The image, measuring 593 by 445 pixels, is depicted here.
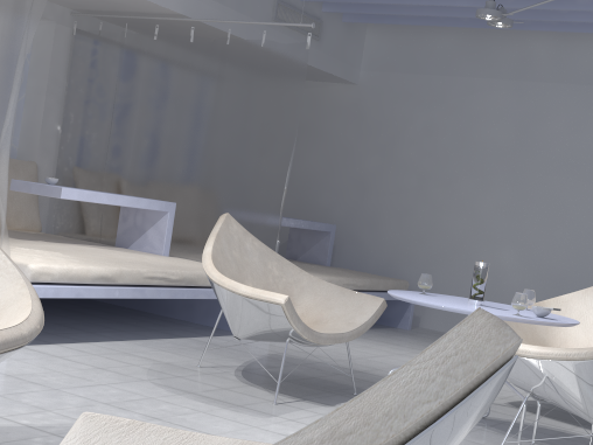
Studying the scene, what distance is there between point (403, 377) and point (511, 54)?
798cm

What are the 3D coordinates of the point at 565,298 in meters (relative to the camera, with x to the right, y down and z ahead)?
(1.44, 0.41, 5.50)

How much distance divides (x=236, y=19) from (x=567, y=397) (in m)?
4.64

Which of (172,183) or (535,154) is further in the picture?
(535,154)

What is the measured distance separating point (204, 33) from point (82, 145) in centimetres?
122

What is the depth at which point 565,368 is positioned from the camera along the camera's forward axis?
11.6 feet

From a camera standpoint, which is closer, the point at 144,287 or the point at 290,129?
the point at 144,287

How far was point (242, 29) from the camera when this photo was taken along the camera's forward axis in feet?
24.9

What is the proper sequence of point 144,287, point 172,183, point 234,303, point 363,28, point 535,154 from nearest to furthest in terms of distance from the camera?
point 234,303, point 144,287, point 172,183, point 535,154, point 363,28

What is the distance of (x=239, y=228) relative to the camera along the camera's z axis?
4997 millimetres

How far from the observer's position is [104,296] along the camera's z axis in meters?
5.15

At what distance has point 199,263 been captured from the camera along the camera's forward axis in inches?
253

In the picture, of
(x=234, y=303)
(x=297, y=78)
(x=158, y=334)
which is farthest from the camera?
(x=297, y=78)

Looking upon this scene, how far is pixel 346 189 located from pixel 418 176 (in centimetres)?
70

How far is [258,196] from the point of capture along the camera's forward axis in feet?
21.6

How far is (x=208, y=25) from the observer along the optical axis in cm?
727

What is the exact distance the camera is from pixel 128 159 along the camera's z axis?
7.17 m

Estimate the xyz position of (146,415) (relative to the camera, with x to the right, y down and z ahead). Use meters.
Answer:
(-0.55, 0.70, 3.76)

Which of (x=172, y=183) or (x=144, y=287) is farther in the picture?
(x=172, y=183)

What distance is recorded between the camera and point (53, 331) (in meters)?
5.46

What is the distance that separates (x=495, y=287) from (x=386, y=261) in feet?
3.31

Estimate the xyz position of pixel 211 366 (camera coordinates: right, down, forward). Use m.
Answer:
(-0.42, 0.71, 5.08)

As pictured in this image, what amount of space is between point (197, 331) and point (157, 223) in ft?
2.93
